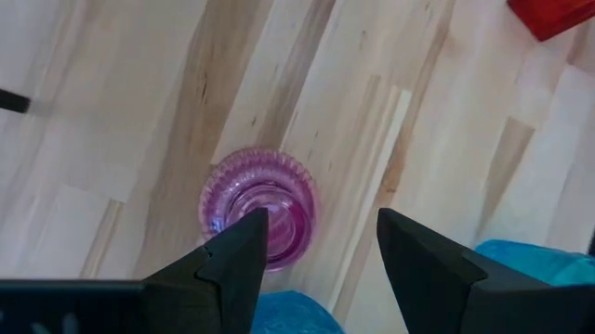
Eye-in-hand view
How far should I advance the hand so its fingertips are level with the ribbed pink vase @ <258, 179>?
A. 15.7 centimetres B. 10.3 centimetres
B. 10.3 centimetres
From the tips of the fingers, how far is it to the red vase @ <548, 17>?
A. 16.1 centimetres B. 28.7 centimetres
B. 28.7 centimetres
to reach the ribbed pink vase @ <258, 179> do the jaws go right?
A. No B. Yes
A. No
